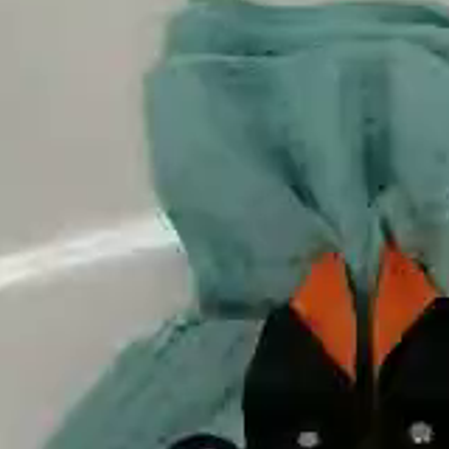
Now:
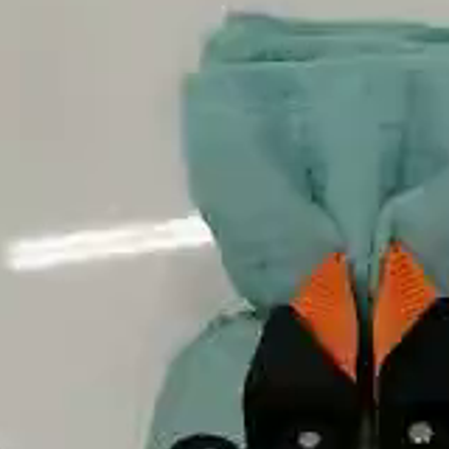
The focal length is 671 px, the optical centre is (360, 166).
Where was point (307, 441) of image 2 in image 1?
on the gripper
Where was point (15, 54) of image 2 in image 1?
out of view
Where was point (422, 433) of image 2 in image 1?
on the gripper
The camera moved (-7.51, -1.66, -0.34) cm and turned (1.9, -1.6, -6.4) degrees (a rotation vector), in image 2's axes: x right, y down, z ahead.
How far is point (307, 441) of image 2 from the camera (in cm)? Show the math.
In image 1: it moves with the camera, so can't triangulate
Depth ≈ 12.5 cm
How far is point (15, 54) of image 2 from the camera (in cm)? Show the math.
In image 1: out of view, so can't triangulate
Depth ≈ 26.3 cm
